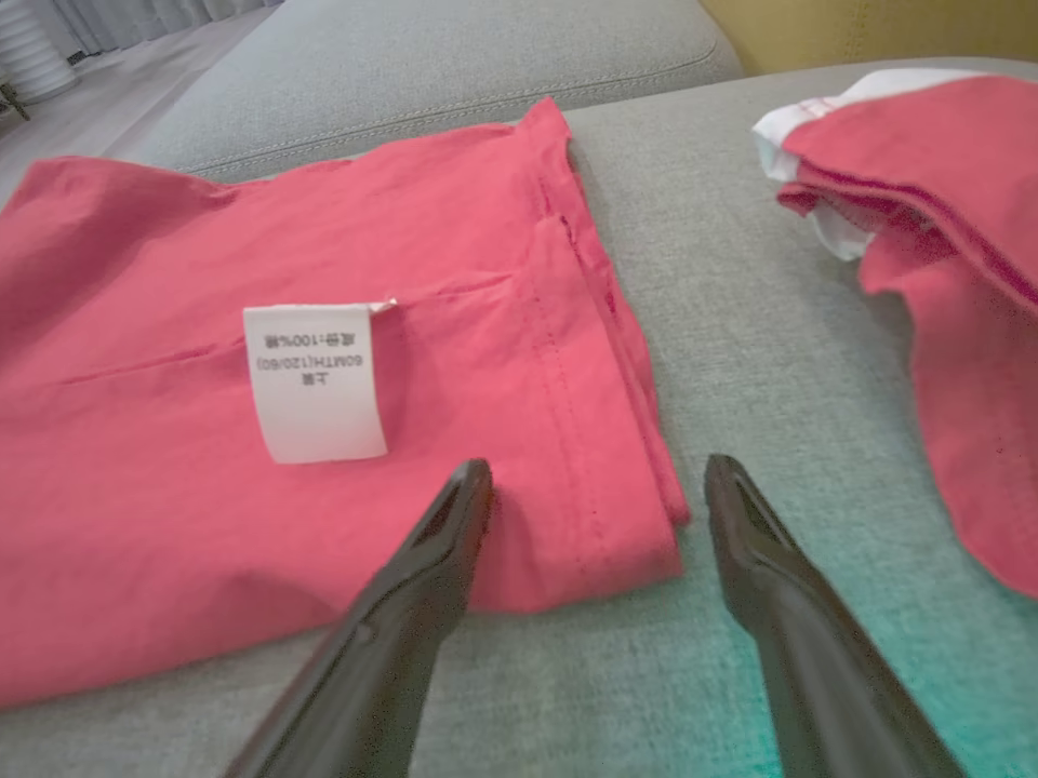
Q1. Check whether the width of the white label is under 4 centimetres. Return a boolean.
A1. true

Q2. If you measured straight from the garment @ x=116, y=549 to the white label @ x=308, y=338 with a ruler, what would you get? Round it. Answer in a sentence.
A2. It comes to 6 centimetres.

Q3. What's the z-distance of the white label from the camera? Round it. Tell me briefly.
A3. About 11 centimetres.

